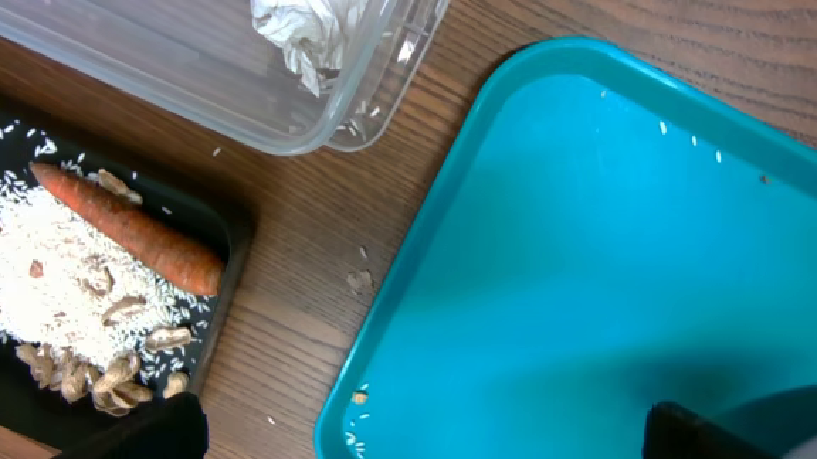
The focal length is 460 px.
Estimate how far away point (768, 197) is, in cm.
24.2
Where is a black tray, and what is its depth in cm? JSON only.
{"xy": [23, 408], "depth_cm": 30.6}
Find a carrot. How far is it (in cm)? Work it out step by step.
Pixel: (168, 252)
Opposite edges: (117, 241), (136, 207)
Apparent span = √((136 - 117)² + (241 - 207)²) = 39 px
Actual span ≈ 2.1 cm
Depth = focal length · actual span / apparent span = 460 · 2.1 / 39 = 24.8 cm
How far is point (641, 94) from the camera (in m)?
0.23
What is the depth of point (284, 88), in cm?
25.0
